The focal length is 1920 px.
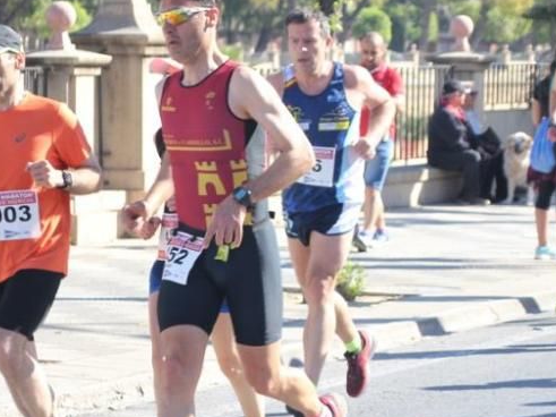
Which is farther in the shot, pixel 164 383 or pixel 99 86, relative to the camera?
pixel 99 86

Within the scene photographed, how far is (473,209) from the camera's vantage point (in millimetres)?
21169

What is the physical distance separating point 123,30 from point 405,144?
18.8 ft

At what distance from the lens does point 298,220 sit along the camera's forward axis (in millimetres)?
9098

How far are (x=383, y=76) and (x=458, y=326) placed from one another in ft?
11.4

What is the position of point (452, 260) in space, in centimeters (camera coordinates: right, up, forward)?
(146, -43, 1602)

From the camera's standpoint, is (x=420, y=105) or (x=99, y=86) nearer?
(x=99, y=86)

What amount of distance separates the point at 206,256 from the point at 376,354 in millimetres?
4819

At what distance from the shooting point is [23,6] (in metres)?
51.5

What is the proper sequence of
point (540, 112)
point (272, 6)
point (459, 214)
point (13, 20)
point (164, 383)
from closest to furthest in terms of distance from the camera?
point (164, 383), point (540, 112), point (459, 214), point (13, 20), point (272, 6)

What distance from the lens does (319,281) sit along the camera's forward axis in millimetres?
8878

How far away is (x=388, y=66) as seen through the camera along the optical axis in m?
16.0

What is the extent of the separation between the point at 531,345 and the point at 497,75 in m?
13.1

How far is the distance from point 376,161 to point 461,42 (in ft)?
25.6

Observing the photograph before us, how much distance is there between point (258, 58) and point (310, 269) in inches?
2148

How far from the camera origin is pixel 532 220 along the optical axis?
19.9m

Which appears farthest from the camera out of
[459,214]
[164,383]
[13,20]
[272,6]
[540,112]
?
[272,6]

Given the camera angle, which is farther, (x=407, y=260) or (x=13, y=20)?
(x=13, y=20)

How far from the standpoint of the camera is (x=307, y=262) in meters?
9.03

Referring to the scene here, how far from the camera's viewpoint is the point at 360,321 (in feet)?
40.3

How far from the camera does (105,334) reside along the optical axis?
11.5 metres

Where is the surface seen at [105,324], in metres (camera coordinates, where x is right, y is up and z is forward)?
(-1.07, -0.72, 11.94)

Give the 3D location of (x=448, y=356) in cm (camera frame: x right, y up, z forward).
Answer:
(101, -88, 1136)
